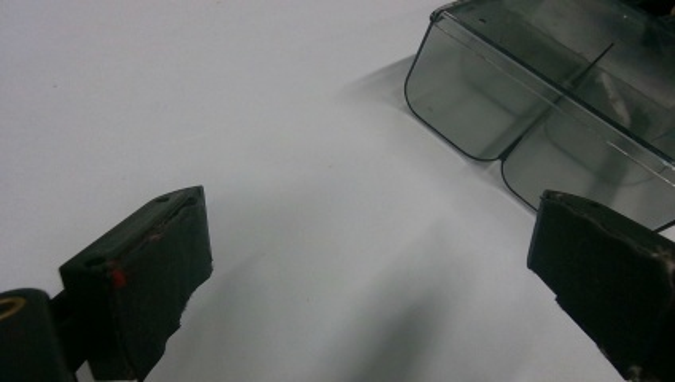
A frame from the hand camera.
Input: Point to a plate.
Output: This photo doesn't show any plate.
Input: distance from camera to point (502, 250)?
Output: 5.6 in or so.
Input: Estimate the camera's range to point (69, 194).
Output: 4.5 in.
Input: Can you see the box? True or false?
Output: true
